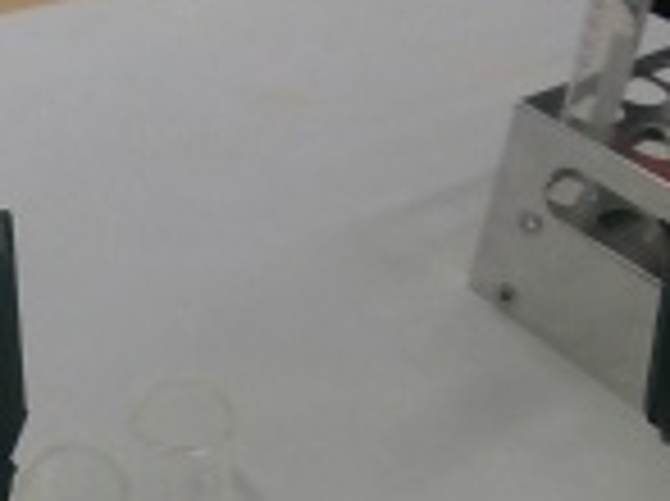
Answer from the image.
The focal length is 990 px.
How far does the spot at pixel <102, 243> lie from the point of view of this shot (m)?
about 0.345 meters

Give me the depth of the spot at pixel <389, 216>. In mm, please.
about 382 millimeters

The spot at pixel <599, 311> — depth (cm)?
about 31.3 centimeters

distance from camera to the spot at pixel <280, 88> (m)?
about 0.455 meters

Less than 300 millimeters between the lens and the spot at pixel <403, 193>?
no

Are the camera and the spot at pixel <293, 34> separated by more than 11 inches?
yes

